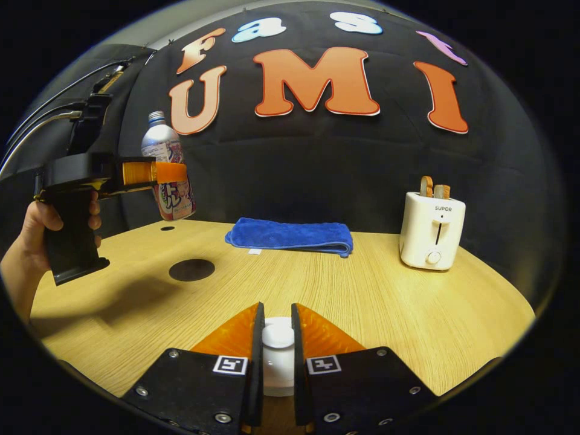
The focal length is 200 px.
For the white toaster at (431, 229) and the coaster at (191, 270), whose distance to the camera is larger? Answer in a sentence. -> When the white toaster at (431, 229) and the coaster at (191, 270) are compared by camera distance, the farther is the coaster.
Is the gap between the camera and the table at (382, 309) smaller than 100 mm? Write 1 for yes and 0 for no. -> 0
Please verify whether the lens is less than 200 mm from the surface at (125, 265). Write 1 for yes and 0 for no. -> 0
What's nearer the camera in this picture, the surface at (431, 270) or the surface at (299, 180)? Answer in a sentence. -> From the camera's viewpoint, the closer of the surface at (431, 270) and the surface at (299, 180) is the surface at (431, 270).
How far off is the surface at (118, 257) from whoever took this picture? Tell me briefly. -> The depth of the surface at (118, 257) is 355 mm.
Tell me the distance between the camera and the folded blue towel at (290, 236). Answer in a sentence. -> From the viewpoint of this photo, the folded blue towel at (290, 236) is 523 mm away.
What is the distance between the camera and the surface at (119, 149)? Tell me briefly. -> The depth of the surface at (119, 149) is 713 mm.
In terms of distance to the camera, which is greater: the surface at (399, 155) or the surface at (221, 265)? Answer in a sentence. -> As for the surface at (399, 155) and the surface at (221, 265), the farther away is the surface at (399, 155).
